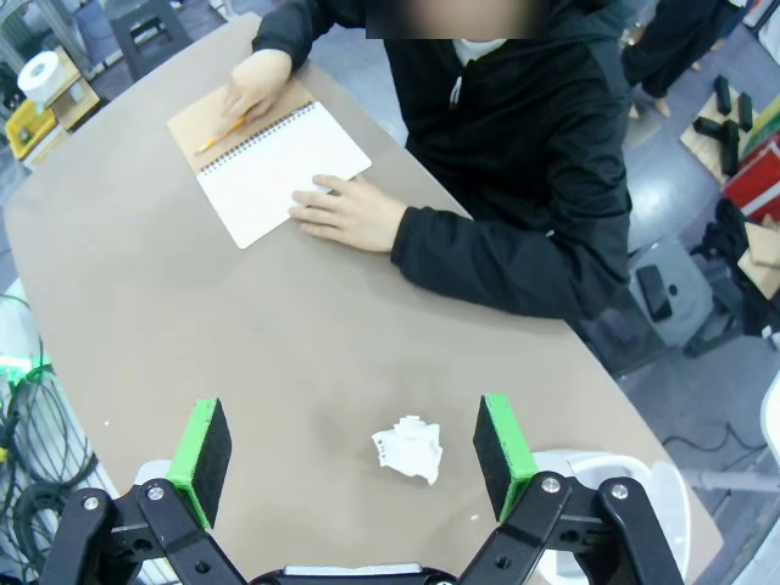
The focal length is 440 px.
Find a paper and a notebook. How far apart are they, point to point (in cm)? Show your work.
Paper: pixel (410, 450), depth ≈ 48.3 cm
Notebook: pixel (269, 159), depth ≈ 58.1 cm
Difference across the image ≈ 41.4 cm
Depth difference = 58.1 − 48.3 = 9.8 cm
Distance = √(difference across the image² + depth difference²) = √(41.4² + 9.8²) = 42.5 cm
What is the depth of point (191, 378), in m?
0.51
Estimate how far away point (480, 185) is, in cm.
72.2
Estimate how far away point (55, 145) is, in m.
1.44
